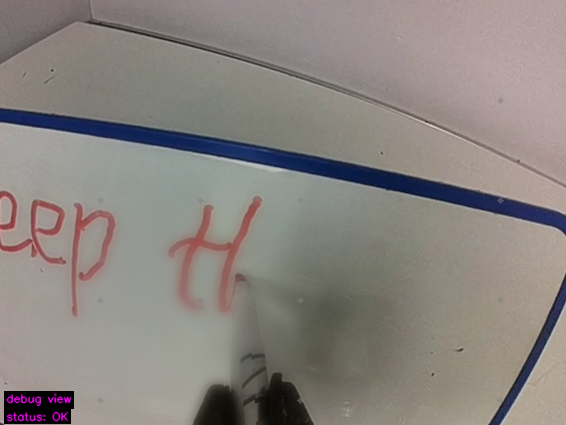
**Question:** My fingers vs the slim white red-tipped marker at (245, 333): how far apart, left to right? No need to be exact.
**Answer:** 3 mm to the left

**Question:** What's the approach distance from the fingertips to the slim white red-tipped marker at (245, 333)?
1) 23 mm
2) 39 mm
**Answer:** 1) 23 mm

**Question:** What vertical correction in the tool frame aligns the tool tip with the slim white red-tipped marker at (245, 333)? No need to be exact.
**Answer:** 2 mm up

